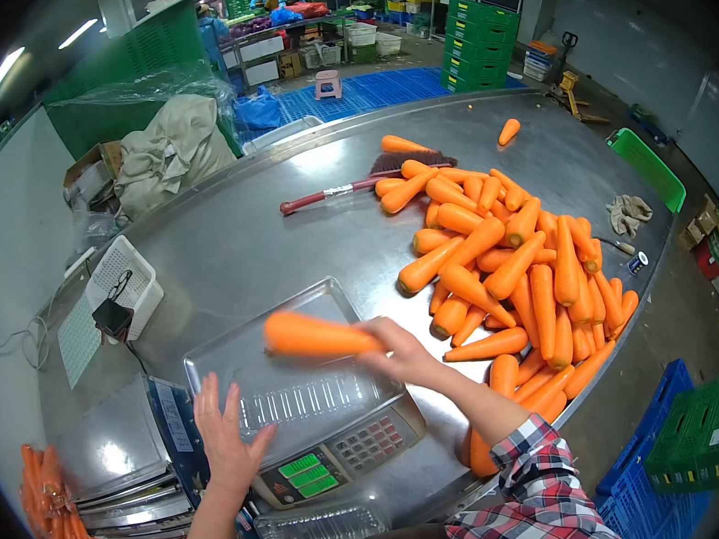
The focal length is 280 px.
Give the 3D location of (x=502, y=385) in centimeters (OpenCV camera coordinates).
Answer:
(26.2, 21.4, 43.6)

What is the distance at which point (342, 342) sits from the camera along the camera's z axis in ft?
1.196

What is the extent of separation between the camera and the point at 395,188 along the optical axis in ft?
2.283

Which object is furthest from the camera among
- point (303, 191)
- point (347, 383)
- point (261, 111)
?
point (261, 111)

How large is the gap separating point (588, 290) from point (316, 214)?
0.696m

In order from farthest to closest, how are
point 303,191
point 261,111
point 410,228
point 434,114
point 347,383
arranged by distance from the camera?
point 261,111 → point 434,114 → point 303,191 → point 410,228 → point 347,383

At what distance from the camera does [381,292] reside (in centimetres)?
60.8

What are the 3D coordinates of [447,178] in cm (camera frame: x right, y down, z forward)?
(23.3, -24.5, 70.0)

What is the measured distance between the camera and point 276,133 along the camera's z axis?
1.779m

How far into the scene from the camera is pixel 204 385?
0.286 meters

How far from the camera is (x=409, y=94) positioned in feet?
7.345

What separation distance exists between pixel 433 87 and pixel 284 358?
2.866 metres

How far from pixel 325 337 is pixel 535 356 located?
428mm

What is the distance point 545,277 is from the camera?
1.505ft

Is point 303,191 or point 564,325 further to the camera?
point 303,191

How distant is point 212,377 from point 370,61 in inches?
166.27

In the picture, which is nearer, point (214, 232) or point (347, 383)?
point (347, 383)

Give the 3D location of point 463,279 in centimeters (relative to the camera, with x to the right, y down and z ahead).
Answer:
(19.6, 1.8, 50.8)

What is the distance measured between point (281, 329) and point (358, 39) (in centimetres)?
398.2

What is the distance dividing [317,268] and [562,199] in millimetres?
805

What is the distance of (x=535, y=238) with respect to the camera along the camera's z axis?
1.560 feet

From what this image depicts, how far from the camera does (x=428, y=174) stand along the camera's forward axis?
0.676 m
